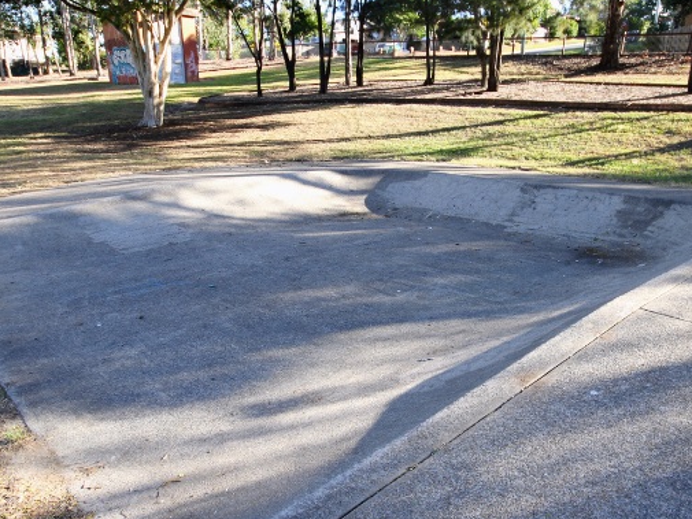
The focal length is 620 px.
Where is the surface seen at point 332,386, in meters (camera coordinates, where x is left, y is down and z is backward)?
(0.10, 0.98, -4.72)

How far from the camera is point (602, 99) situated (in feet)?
61.0

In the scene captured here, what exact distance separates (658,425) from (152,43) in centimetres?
2037

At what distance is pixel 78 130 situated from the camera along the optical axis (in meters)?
21.6

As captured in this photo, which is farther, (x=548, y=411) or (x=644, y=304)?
(x=644, y=304)

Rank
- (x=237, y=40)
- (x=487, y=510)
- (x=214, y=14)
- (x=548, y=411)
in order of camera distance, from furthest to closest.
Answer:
(x=237, y=40) > (x=214, y=14) > (x=548, y=411) > (x=487, y=510)

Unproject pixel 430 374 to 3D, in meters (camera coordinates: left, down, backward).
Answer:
(-0.65, 0.88, -4.70)

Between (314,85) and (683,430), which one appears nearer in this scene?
(683,430)

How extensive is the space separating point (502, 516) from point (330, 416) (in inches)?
65.3

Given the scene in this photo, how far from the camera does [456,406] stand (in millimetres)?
3611

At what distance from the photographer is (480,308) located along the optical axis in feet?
20.9

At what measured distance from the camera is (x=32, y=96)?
37471 millimetres

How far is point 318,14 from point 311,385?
81.2 feet

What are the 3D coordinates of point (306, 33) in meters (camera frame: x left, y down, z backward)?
(1.99, -11.48, -31.76)

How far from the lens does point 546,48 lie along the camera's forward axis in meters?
51.6

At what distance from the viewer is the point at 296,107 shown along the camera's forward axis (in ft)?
78.7

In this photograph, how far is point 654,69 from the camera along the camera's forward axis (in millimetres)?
25560

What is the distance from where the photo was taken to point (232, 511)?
10.5ft

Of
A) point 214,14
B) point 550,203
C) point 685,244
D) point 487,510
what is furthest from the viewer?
point 214,14

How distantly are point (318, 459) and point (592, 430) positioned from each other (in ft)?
5.10

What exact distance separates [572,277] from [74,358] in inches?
214

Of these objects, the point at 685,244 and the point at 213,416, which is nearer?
the point at 213,416

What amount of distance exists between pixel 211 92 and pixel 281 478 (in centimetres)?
3324
